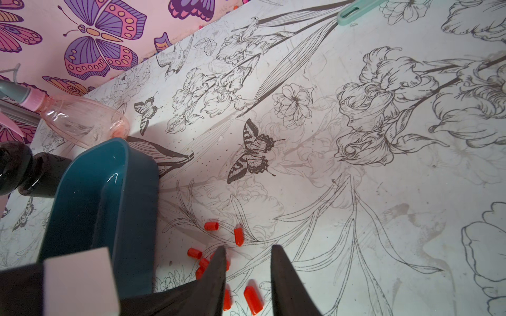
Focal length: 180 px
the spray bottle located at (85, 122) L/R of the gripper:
left
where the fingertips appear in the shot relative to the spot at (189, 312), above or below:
above
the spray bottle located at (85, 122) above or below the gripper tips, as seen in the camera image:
above
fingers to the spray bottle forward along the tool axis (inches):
9.6
